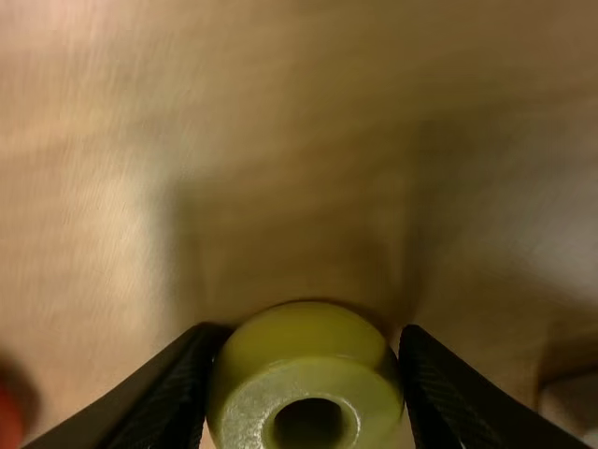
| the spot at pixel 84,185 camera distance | 7.7 centimetres. |
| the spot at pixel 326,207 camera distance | 8.4 centimetres. |
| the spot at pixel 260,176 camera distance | 8.0 centimetres. |
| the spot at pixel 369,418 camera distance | 8.1 centimetres. |
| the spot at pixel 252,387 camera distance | 7.5 centimetres. |
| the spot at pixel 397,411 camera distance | 8.2 centimetres. |
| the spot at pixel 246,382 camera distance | 7.5 centimetres. |
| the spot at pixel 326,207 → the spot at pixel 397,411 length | 4.9 centimetres. |
